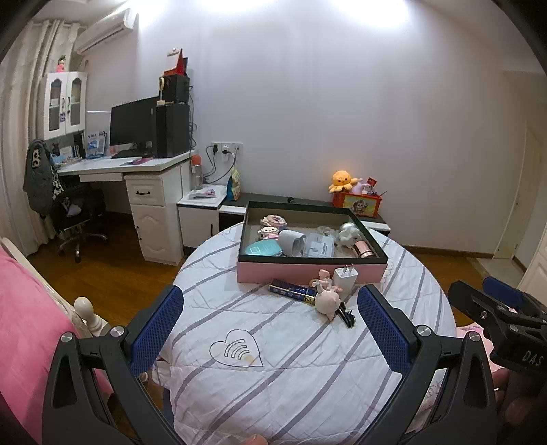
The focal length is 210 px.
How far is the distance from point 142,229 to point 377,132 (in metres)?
1.85

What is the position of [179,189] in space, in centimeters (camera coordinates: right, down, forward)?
(-61.2, -24.8, 134.7)

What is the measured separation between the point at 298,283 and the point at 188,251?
133.7cm

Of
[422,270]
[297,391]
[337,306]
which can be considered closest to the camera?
[297,391]

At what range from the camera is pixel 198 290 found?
0.33m

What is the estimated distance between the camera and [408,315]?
289mm

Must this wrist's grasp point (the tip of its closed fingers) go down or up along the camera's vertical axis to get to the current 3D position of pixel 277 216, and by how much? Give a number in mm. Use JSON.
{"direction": "up", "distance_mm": 58}

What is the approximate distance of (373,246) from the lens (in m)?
0.40

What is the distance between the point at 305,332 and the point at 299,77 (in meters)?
1.55

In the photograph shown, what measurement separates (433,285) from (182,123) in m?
1.59

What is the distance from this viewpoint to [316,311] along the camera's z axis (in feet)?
1.02

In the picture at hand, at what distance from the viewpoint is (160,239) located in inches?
51.43

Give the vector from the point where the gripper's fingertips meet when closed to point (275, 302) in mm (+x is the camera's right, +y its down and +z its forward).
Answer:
(11, 88, 193)

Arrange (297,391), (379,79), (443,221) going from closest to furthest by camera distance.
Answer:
1. (297,391)
2. (379,79)
3. (443,221)

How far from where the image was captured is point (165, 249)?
134.4cm

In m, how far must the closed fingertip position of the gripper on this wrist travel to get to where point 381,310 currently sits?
0.07

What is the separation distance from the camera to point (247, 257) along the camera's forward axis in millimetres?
339

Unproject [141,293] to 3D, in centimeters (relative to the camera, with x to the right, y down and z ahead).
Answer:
(-81.1, 43.6, 112.2)

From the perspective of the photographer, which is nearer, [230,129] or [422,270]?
[422,270]

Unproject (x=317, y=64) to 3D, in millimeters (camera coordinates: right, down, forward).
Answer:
(354, -1162, 1163)

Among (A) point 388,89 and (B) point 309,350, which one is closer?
(B) point 309,350

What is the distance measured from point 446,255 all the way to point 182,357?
261.9 cm

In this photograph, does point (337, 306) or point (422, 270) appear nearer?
point (337, 306)

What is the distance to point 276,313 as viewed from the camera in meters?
0.30

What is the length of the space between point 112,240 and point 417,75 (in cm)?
301.8

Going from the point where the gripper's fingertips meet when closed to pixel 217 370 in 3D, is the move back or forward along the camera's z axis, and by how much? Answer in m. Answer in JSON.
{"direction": "forward", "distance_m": 0.078}

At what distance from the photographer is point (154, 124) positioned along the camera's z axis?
112.0 centimetres
